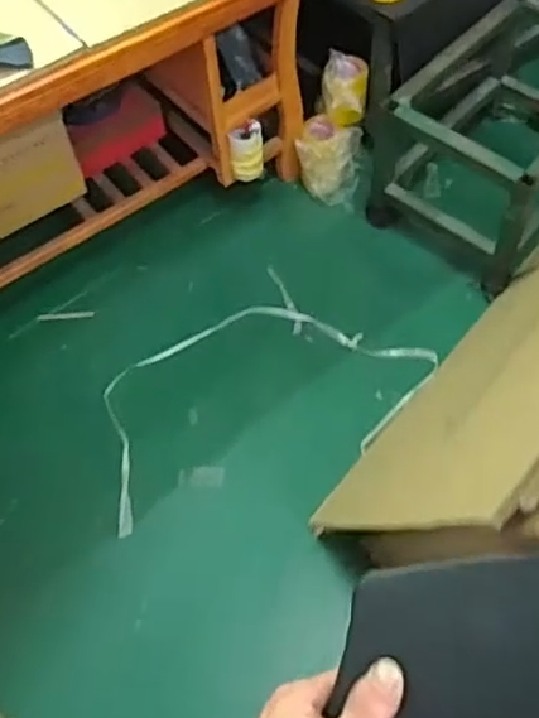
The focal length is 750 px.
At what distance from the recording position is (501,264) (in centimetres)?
172.5

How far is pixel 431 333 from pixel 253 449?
54.9 centimetres

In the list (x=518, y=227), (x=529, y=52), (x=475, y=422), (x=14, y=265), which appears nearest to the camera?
(x=475, y=422)

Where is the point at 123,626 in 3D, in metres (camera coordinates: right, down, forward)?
(-0.261, 0.473, 1.441)

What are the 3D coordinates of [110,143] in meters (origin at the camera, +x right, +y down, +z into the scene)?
(-0.396, -0.539, 1.821)

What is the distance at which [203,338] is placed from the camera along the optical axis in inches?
68.81

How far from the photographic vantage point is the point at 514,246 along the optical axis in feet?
5.381

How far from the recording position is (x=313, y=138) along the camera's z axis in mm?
1863

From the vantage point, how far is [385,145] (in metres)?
1.778

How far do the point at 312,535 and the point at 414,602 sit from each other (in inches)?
41.03

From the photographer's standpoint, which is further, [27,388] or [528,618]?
[27,388]

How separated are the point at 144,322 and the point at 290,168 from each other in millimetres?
547

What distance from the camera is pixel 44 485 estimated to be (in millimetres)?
1589

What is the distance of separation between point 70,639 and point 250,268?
90.7 centimetres

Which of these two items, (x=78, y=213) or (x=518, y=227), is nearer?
(x=518, y=227)

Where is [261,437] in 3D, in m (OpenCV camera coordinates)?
(-0.014, 0.159, 1.615)

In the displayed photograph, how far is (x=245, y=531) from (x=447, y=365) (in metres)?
0.539

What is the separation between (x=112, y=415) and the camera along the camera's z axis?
5.504 ft

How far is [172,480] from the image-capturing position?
5.203 ft

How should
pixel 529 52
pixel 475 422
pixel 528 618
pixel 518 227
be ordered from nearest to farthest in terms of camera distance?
1. pixel 528 618
2. pixel 475 422
3. pixel 518 227
4. pixel 529 52

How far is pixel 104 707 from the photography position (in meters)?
1.375

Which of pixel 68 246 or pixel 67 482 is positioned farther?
pixel 68 246

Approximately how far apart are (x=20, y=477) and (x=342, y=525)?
68.4cm
